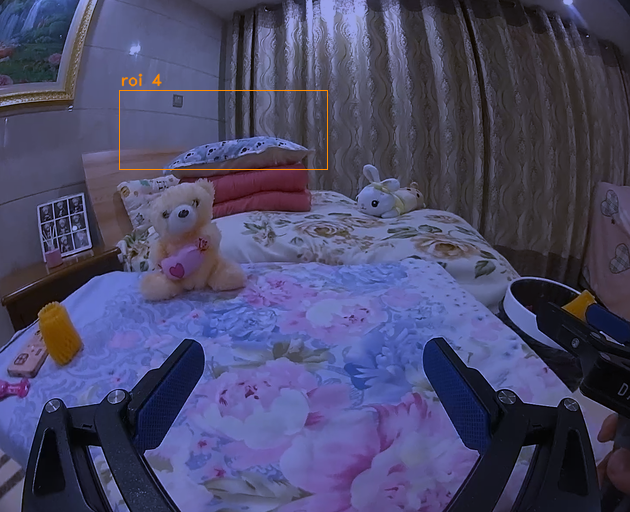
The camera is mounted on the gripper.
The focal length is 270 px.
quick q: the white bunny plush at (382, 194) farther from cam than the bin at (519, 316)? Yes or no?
Yes
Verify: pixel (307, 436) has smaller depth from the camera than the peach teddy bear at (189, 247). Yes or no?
Yes
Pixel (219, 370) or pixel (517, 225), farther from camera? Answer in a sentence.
I'd go with pixel (517, 225).
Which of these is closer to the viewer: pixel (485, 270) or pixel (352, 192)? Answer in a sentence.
It looks like pixel (485, 270) is nearer.
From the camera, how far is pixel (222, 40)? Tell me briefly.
1.647m or so.
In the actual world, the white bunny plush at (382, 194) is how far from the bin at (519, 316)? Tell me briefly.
Around 0.736m.
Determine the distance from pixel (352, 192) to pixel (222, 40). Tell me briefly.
Just about 1.757m.
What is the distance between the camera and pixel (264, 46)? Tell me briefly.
1.564m or so.
